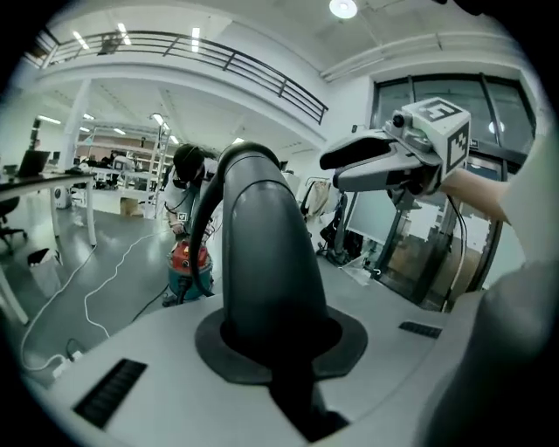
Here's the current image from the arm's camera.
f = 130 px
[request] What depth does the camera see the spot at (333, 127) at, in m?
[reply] Maybe 2.791m.
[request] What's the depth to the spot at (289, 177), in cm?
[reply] I'd estimate 345.1cm.
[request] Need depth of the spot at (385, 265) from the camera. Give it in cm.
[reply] It's about 190.7cm away.
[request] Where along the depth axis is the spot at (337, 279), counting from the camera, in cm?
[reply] Close to 176.7cm.
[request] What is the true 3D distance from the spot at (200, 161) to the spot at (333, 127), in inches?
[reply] About 135.4in.
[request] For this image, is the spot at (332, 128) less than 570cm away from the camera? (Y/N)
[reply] Y
